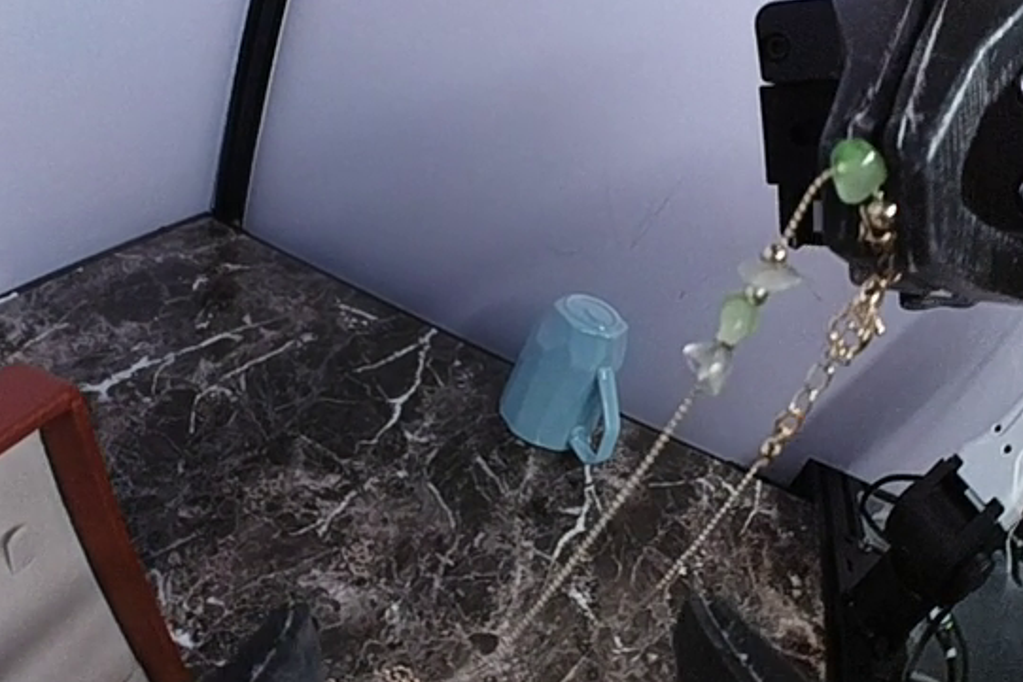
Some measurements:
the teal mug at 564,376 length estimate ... 12.9 cm
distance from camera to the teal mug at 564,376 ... 48.8 cm
